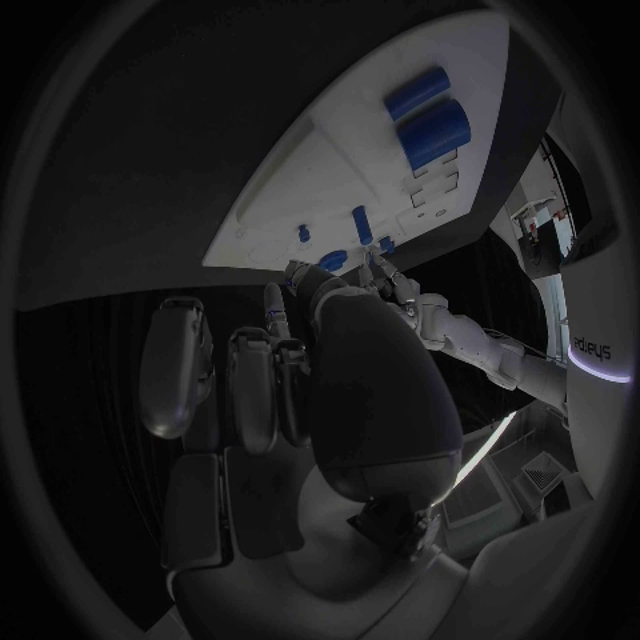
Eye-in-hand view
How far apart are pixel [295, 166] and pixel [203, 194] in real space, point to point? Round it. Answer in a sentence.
My estimate is 9 cm.
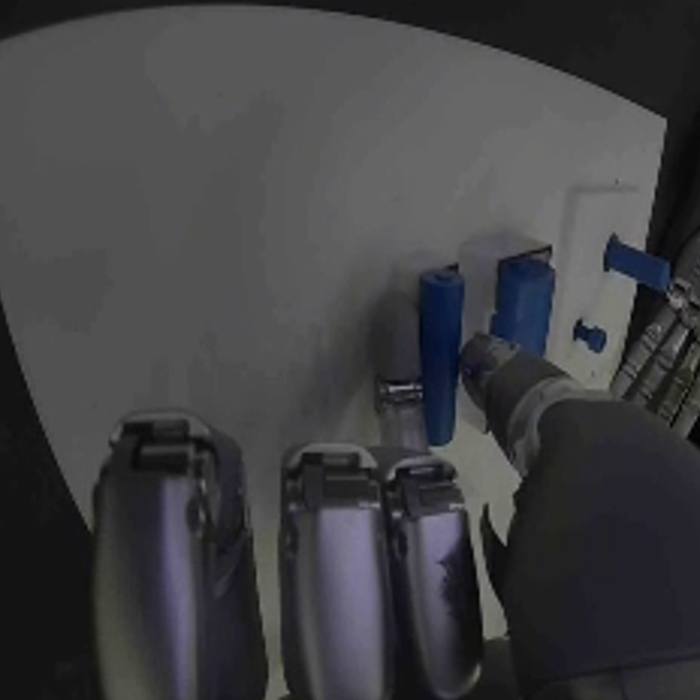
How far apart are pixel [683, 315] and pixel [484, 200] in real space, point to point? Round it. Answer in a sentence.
My estimate is 29 cm.
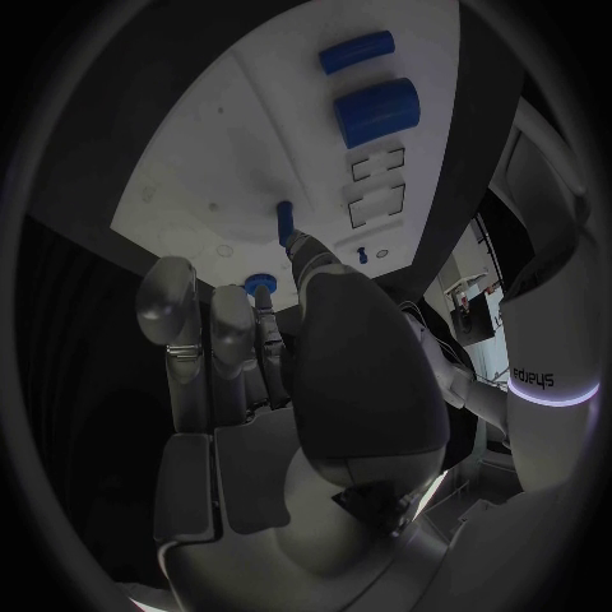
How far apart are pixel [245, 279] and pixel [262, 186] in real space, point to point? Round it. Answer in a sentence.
My estimate is 17 cm.
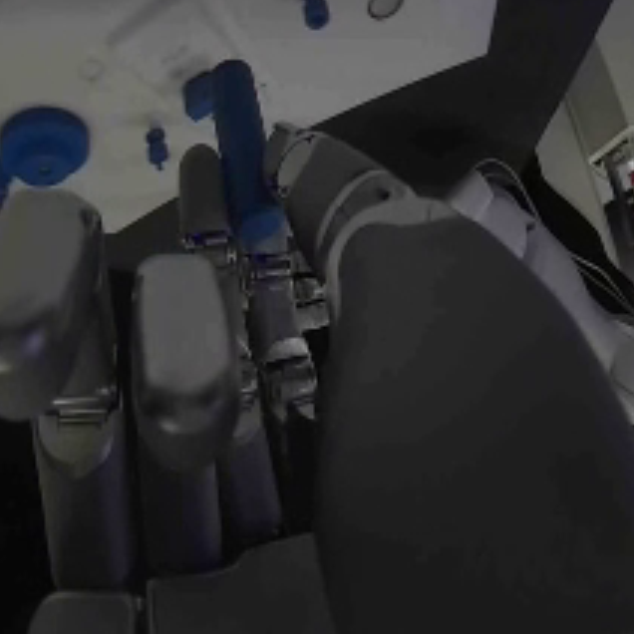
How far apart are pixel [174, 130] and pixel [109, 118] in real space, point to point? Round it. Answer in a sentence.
My estimate is 5 cm.
